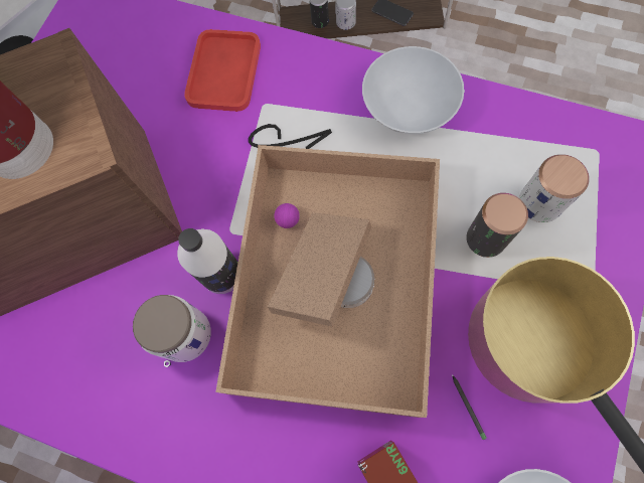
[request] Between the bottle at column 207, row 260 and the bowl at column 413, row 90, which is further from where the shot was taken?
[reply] I'd go with the bowl.
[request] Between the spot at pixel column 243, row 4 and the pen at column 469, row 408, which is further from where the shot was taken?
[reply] I'd go with the spot at pixel column 243, row 4.
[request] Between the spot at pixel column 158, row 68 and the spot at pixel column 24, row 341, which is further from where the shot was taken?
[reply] I'd go with the spot at pixel column 158, row 68.
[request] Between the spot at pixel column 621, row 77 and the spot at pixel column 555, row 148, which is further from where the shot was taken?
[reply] I'd go with the spot at pixel column 621, row 77.
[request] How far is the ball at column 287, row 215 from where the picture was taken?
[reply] 865 mm or so.
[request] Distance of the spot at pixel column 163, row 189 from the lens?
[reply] Its depth is about 910 mm.
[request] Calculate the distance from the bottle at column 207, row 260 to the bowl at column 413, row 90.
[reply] approx 509 mm
